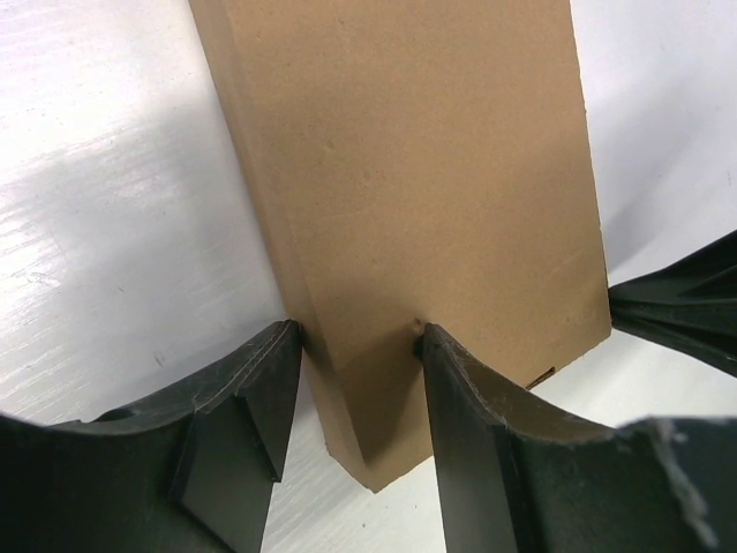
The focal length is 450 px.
Point (317, 305) sits 5 inches from the camera.
Measured from the camera, point (368, 335) is 6 inches away.
Checking point (689, 189) against point (143, 262), the one with less depth is point (143, 262).
